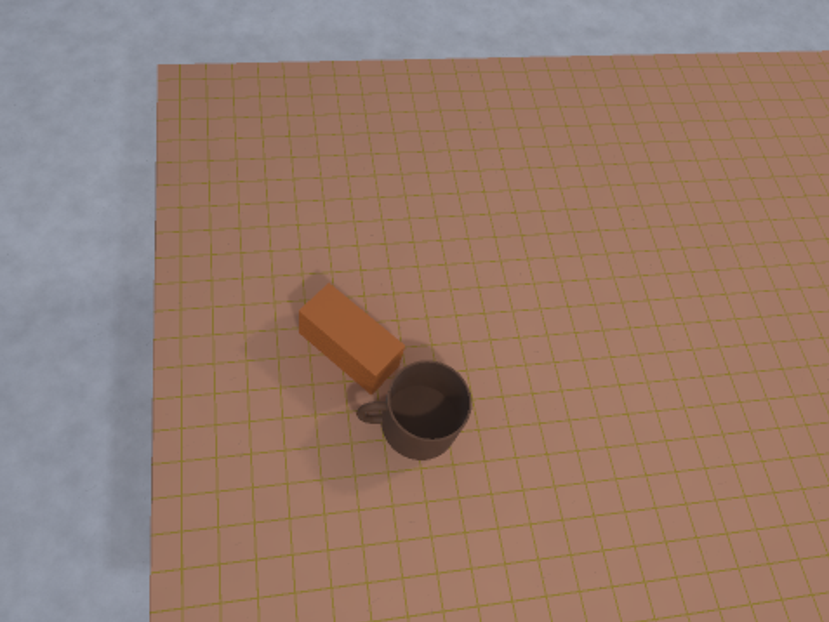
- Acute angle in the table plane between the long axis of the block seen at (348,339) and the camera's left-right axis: 40 degrees
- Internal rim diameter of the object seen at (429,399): 8.4 centimetres
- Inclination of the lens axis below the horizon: 62 degrees
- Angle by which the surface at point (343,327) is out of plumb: 90 degrees
